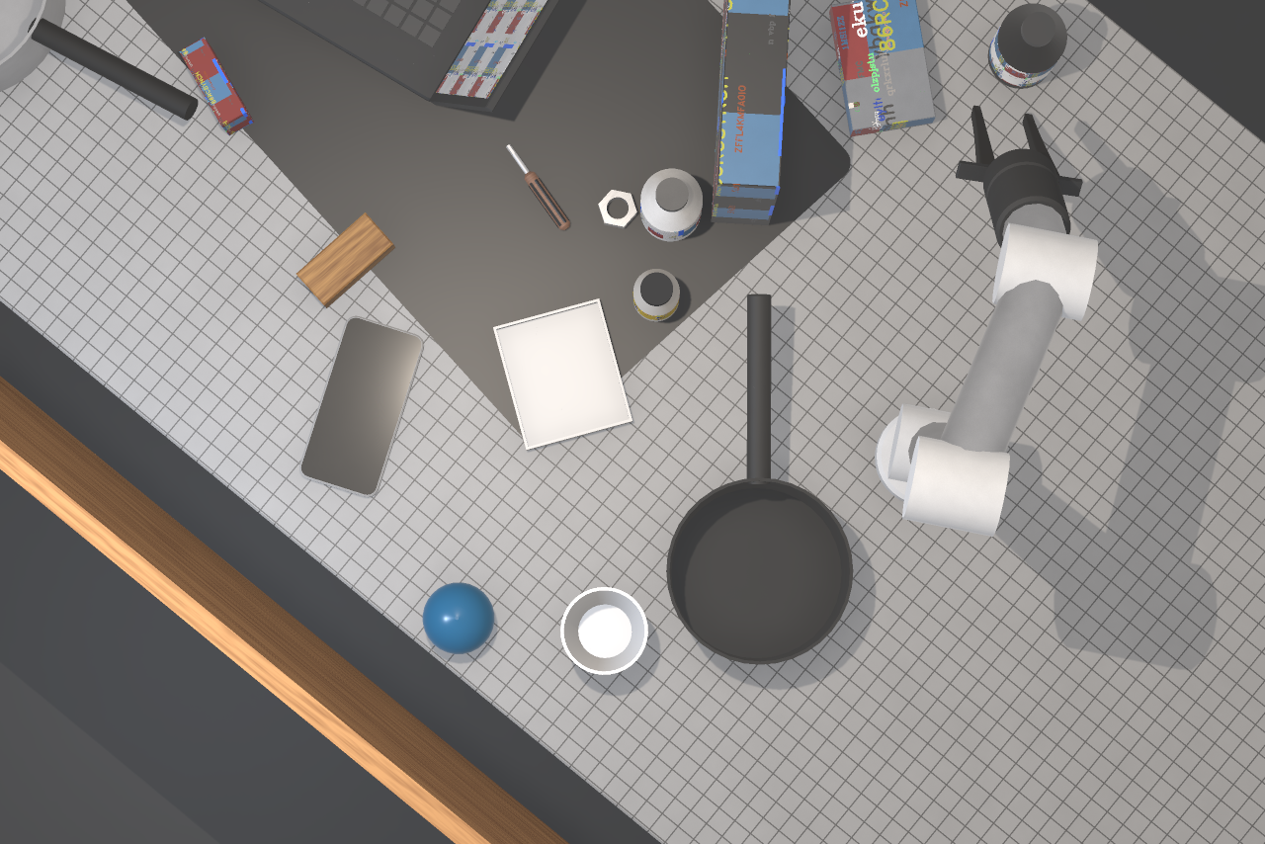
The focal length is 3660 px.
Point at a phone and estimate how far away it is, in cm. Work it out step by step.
Location: (362, 406)
Edge pixels: (335, 487), (387, 326)
Apparent size = sqrt((387 - 335)**2 + (487 - 326)**2) = 169 px
Actual size ~ 15.9 cm
Distance from the camera = focal length * actual size / apparent size = 3660 * 15.9 / 169 = 344.3 cm
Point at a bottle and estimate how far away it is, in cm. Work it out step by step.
Location: (1027, 45)
Edge pixels: (999, 27), (1054, 64)
Apparent size = sqrt((1054 - 999)**2 + (64 - 27)**2) = 66 px
Actual size ~ 6.0 cm
Distance from the camera = focal length * actual size / apparent size = 3660 * 6.0 / 66 = 332.7 cm
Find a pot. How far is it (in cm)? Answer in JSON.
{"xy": [759, 546], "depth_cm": 342.0}
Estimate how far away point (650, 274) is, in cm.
334.1
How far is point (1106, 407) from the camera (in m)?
3.432
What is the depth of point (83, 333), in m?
3.437
